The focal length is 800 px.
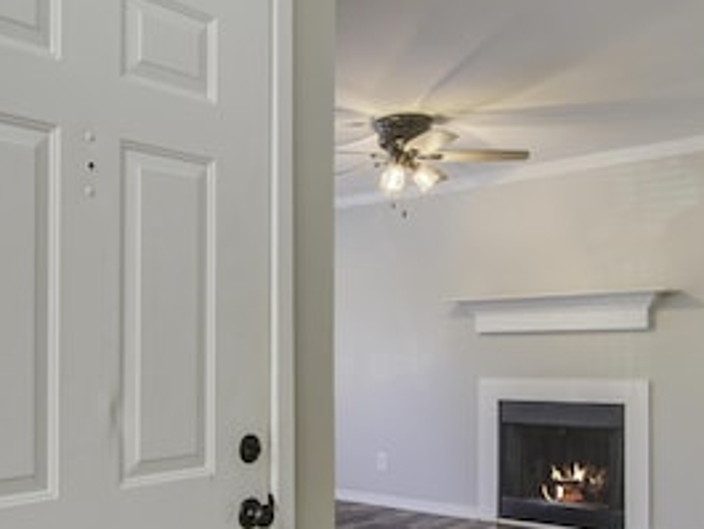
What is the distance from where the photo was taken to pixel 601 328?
5229 millimetres

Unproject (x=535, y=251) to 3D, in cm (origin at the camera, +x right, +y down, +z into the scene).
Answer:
(125, -7, 561)

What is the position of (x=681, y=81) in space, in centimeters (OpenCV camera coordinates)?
(154, -84, 395)

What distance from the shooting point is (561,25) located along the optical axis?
3262mm

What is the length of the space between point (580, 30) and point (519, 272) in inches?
101

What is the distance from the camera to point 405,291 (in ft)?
20.4

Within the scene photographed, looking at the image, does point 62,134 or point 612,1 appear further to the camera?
point 612,1

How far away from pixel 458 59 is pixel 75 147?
243 centimetres

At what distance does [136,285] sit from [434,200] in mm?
4723

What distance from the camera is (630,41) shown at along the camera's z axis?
11.3ft

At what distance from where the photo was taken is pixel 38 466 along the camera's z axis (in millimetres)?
1339

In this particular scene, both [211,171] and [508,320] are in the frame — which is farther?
[508,320]

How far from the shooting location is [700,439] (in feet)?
16.0

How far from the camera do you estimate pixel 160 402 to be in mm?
1546

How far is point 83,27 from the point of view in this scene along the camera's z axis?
149 centimetres

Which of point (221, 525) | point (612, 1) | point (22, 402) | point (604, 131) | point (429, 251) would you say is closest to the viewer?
point (22, 402)

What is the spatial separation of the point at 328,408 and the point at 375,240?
4.53 meters

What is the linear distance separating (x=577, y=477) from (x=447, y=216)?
208 centimetres

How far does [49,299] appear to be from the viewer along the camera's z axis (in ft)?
4.54

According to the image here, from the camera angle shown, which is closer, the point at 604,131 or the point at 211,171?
the point at 211,171

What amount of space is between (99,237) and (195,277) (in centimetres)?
24

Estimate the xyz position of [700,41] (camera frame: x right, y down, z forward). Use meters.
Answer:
(1.42, -0.89, 3.46)

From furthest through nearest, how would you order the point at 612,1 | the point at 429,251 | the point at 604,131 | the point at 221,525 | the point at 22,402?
the point at 429,251 → the point at 604,131 → the point at 612,1 → the point at 221,525 → the point at 22,402
